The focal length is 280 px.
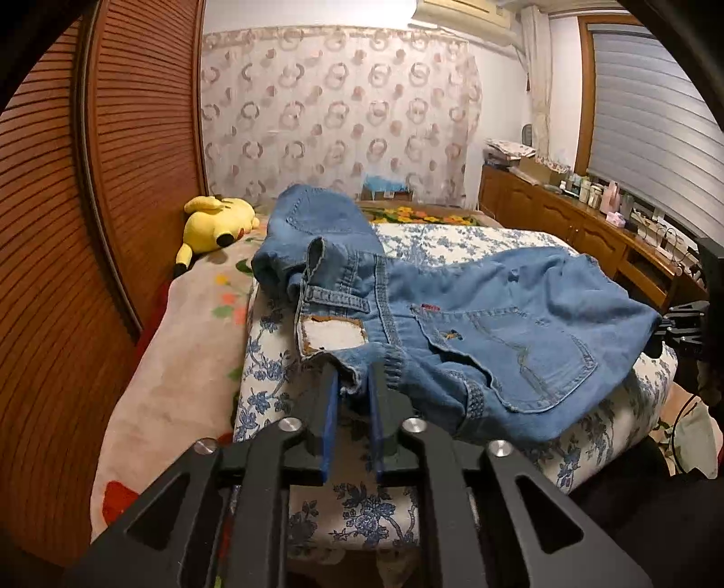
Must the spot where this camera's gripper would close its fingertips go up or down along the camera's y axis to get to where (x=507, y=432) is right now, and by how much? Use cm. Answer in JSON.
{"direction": "down", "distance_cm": 4.2}

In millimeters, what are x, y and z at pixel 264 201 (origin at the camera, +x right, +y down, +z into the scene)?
(-679, -775, 1945)

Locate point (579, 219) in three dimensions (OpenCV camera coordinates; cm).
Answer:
(131.8, -50.4, 121.4)

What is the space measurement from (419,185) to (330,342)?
7.156 ft

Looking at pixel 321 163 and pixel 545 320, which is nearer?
pixel 545 320

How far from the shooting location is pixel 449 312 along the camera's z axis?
0.264m

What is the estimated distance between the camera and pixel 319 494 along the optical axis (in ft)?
0.485

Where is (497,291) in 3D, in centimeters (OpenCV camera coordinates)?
(16.5, -1.6, 29.8)

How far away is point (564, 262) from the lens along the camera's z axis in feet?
1.194

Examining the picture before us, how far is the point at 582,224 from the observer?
3.948 feet

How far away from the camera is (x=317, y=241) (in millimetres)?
227

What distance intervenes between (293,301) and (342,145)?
6.432 ft

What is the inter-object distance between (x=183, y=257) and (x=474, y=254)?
852 millimetres

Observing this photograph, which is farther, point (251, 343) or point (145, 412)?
point (145, 412)

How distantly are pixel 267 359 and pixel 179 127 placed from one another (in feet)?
3.306

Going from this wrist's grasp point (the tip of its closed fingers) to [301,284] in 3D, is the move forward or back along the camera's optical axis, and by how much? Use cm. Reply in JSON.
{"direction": "forward", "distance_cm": 8.3}

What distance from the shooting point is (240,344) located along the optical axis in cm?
56.4

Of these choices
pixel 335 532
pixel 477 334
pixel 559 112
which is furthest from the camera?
pixel 559 112

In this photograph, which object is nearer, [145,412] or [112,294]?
[145,412]

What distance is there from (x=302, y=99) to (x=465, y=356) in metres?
2.059

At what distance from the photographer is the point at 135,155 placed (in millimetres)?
493

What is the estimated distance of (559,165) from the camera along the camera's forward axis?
4.876ft

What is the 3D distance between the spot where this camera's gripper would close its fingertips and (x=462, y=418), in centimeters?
6.8

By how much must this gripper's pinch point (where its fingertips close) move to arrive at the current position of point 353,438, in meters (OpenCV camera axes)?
(-0.001, 0.057, 0.048)

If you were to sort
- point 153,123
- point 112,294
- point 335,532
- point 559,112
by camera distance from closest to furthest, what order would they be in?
point 335,532 < point 112,294 < point 153,123 < point 559,112

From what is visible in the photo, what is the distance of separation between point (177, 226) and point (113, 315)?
1.484 ft

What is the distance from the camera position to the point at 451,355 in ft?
0.685
